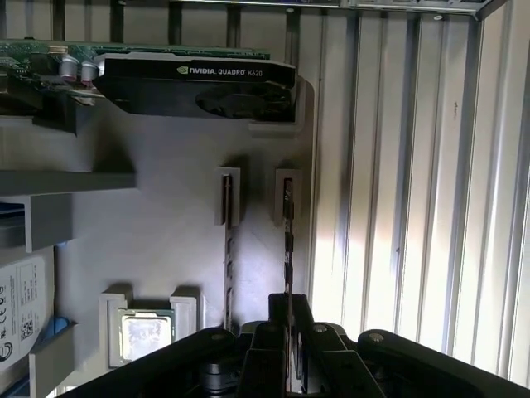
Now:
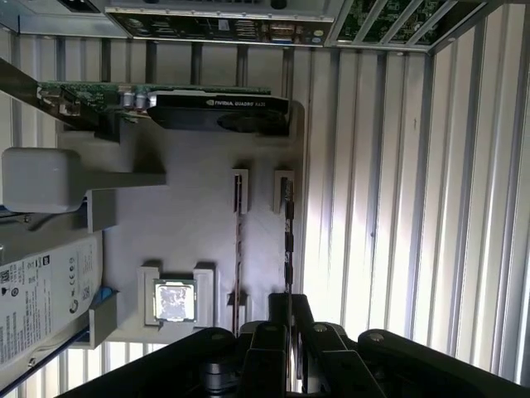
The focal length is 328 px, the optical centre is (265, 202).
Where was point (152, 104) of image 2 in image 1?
[101, 73]
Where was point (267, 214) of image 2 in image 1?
[265, 225]
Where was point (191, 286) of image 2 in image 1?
[168, 318]
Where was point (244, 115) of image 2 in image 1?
[233, 91]
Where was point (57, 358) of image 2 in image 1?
out of view
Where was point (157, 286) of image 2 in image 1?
[124, 318]
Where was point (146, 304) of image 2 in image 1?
[110, 341]
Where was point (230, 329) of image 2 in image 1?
hidden
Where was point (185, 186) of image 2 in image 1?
[160, 190]
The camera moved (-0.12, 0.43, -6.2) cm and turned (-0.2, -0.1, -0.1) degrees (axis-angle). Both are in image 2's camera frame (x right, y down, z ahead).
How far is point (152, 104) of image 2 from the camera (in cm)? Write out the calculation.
Match in image 1: (101, 73)
Lens distortion: small
Without the rotation = (101, 73) rotated by (0.2, 0.1, 0.1) degrees = (102, 72)
Disparity in x = 102 - 152 = -50 px
Pixels from centre = 102 - 265 = -163 px
Depth = (focal length * move right - pixels from centre * move ahead) / disparity = (328 * (-0.12) - (-163) * (-6.2)) / (-50) = (-39.36 - 1010.6) / (-50) = -1049.96 / (-50) = 21.0 cm
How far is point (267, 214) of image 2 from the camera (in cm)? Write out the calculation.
Match in image 1: (265, 225)
Lens distortion: small
Without the rotation = (265, 225) rotated by (0.2, 0.1, 0.1) degrees = (266, 224)
Disparity in y = 224 - 214 = 10 px
Pixels from centre = 224 - 202 = 22 px
Depth = (focal length * move down - pixels from centre * move ahead) / disparity = (328 * 0.43 - 22 * (-6.2)) / 10 = (141.04 - (-136.4)) / 10 = 277.44 / 10 = 27.7 cm
